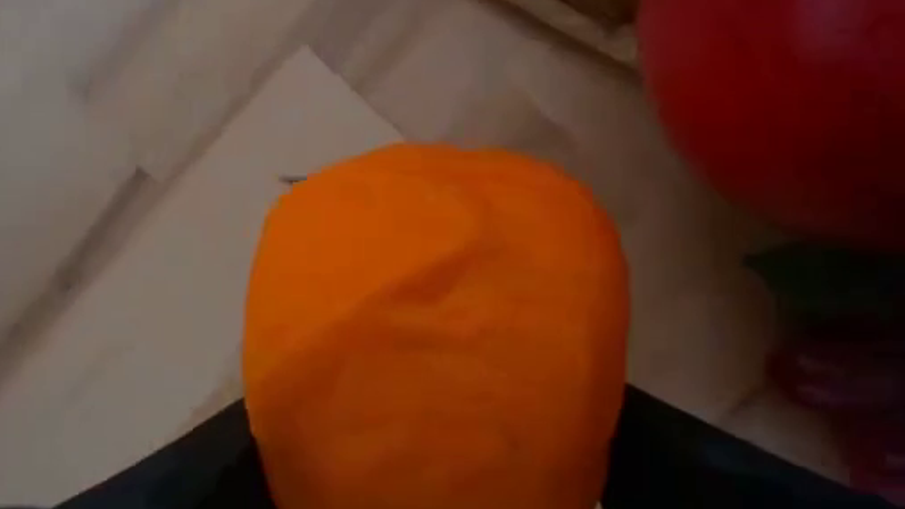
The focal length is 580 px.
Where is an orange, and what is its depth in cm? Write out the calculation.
Pixel: (436, 354)
Opposite edges: (243, 352), (625, 375)
Apparent span = sqrt((625 - 243)^2 + (375 - 352)^2) = 383 px
Actual span: about 5.4 cm
Depth = focal length * actual span / apparent span = 580 * 5.4 / 383 = 8.2 cm
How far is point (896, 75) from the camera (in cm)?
6.1
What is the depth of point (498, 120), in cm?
13.5
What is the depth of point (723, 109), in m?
0.077
